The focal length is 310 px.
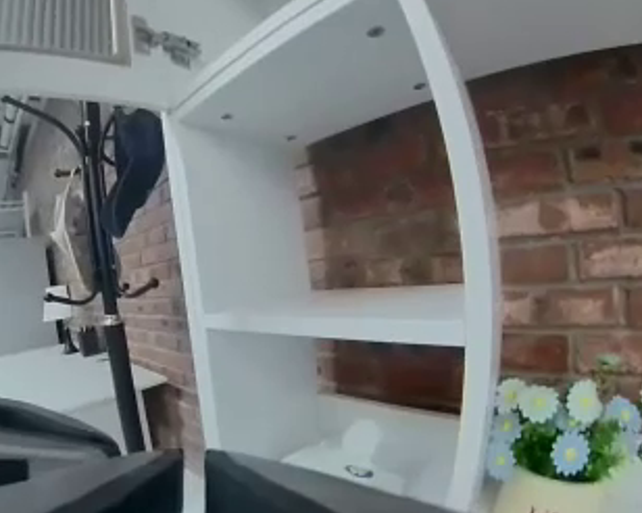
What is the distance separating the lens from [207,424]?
0.336 m

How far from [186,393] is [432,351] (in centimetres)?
76.6

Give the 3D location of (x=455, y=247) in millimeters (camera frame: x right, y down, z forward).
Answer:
(200, -16, 495)

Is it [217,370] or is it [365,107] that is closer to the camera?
[217,370]

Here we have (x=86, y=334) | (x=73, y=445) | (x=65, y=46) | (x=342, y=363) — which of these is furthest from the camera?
(x=86, y=334)

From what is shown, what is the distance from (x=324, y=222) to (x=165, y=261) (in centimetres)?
56.8

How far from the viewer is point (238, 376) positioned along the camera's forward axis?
369 millimetres

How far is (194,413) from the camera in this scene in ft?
2.860

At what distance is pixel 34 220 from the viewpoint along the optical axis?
1.977 metres

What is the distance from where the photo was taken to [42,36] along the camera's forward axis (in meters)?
0.211

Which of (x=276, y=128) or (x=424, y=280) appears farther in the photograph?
(x=424, y=280)

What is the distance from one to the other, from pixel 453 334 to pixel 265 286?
0.277 metres

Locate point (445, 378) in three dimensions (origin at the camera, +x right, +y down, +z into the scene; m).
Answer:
(0.206, 0.184, 0.503)

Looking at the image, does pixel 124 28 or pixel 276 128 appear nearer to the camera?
pixel 124 28

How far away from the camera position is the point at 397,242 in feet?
1.768

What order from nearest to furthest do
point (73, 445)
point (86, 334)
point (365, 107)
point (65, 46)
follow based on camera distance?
point (73, 445), point (65, 46), point (365, 107), point (86, 334)

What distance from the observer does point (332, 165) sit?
586mm

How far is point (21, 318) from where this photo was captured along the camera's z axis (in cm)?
141.4

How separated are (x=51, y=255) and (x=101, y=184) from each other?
1781 millimetres

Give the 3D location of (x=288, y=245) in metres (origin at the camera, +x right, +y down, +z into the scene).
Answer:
(-0.048, -0.018, 0.489)

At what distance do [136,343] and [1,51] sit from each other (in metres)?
1.125

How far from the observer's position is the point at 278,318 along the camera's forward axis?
0.277m

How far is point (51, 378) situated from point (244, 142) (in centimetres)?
117.0
